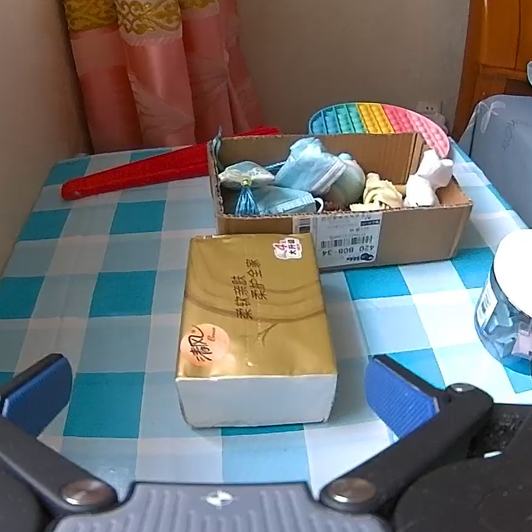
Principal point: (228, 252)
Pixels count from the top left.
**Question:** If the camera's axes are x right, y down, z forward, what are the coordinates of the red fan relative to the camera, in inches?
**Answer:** (-1.5, -4.2, 20.8)

